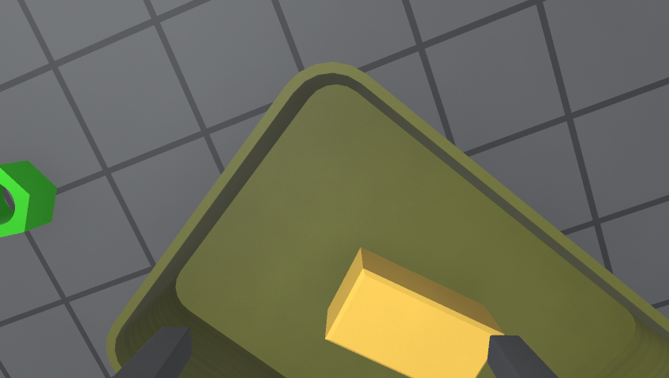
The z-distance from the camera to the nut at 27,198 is 13.8 cm.
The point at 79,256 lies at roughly 15.6 cm from the camera.
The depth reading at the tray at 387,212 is 14.6 cm.
